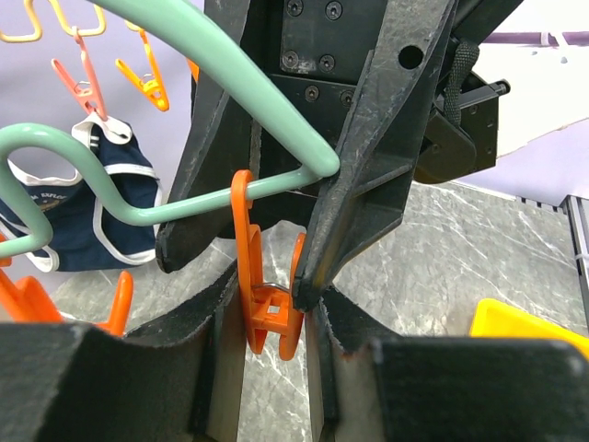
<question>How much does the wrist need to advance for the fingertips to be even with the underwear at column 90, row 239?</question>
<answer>Close to 165 mm.</answer>
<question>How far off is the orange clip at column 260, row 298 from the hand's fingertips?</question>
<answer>28 mm from the fingertips.</answer>
